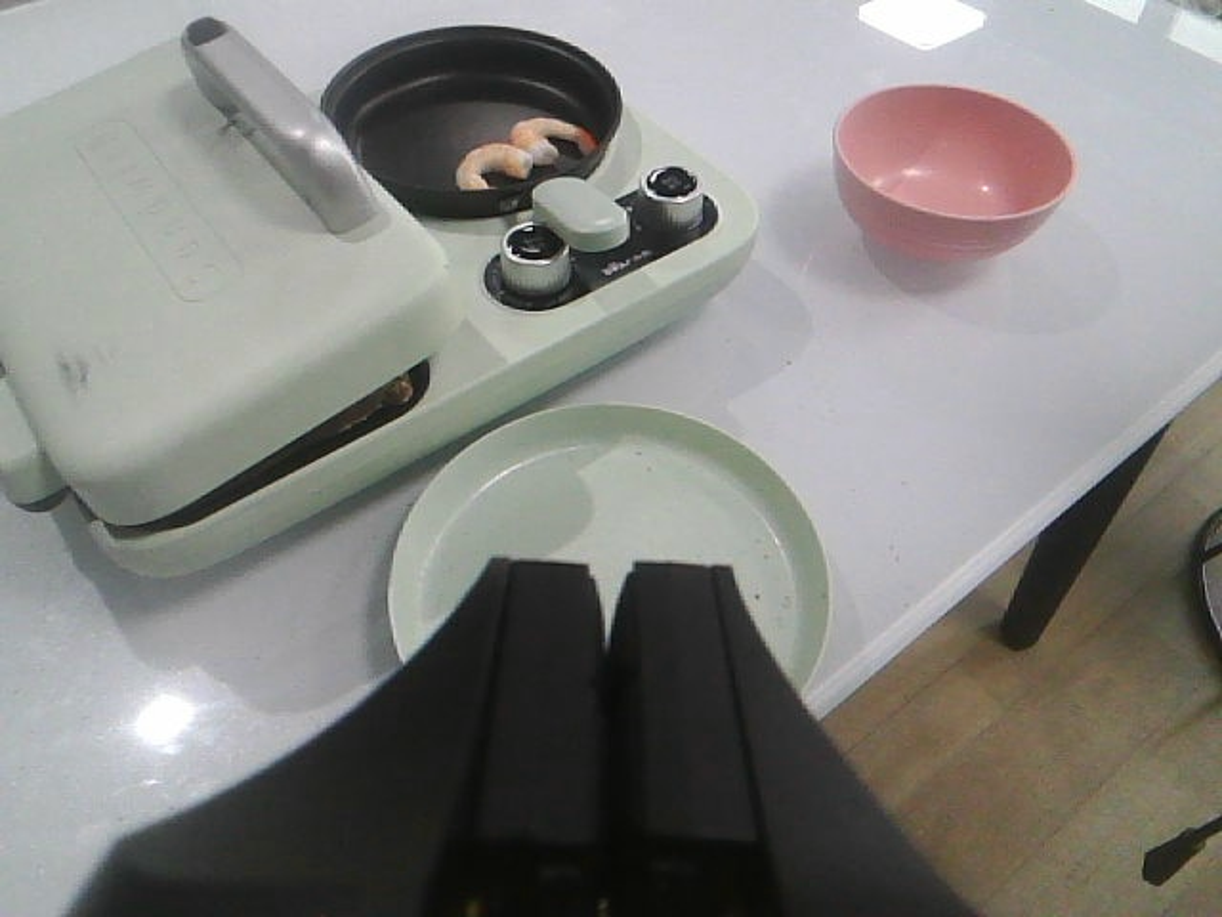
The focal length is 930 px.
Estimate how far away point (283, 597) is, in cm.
40.8
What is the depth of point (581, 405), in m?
0.45
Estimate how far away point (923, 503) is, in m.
0.45
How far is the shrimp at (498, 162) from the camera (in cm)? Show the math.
True size ≈ 4.2 cm
Opposite edges: (454, 174), (528, 155)
Size in the image = √((528 - 454)² + (174 - 155)²) = 76 px
Depth = focal length × true size / size in the image = 930 × 4.2 / 76 = 51.4 cm
